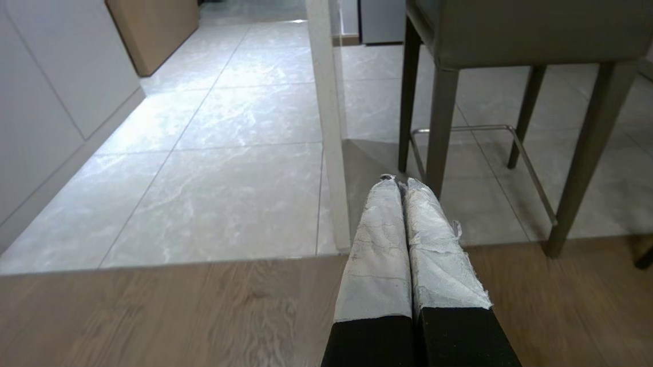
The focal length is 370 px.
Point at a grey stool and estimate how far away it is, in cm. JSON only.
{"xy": [479, 33], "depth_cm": 61.7}
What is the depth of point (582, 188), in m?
0.851
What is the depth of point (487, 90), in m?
1.806
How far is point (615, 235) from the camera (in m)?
1.066
